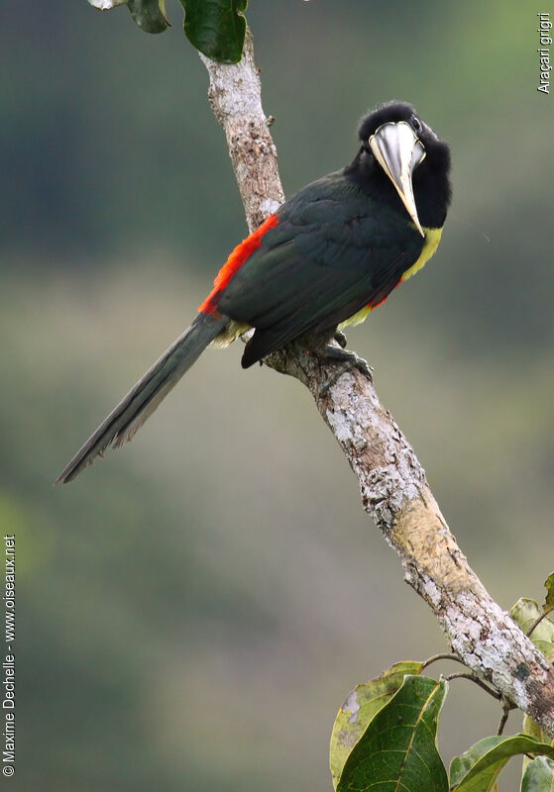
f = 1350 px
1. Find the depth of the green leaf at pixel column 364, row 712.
83.7 centimetres
